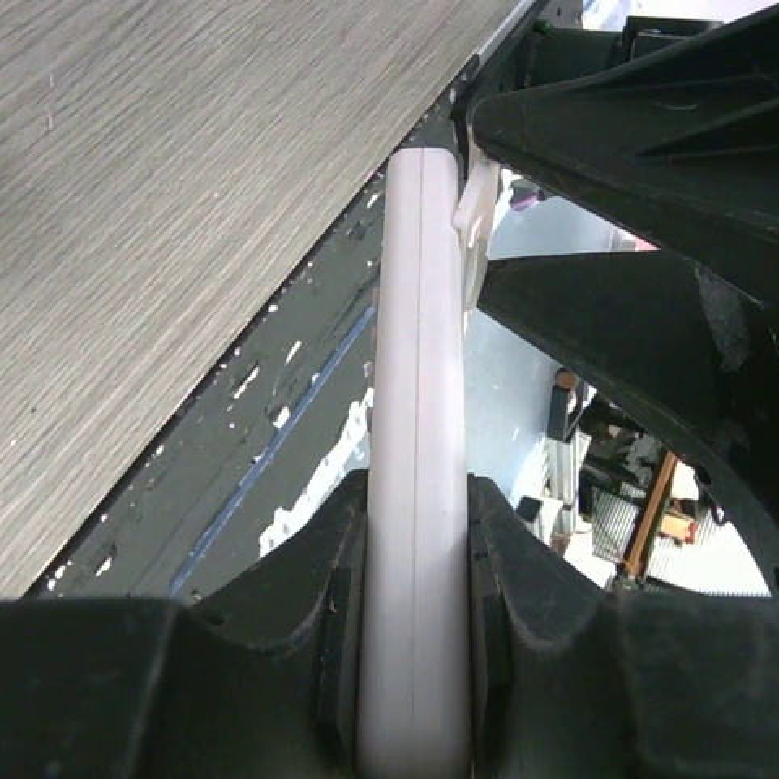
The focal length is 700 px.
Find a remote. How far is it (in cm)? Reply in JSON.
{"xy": [417, 325], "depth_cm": 12.9}
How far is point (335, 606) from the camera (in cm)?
8.7
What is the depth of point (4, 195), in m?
0.198
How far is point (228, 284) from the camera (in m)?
0.289
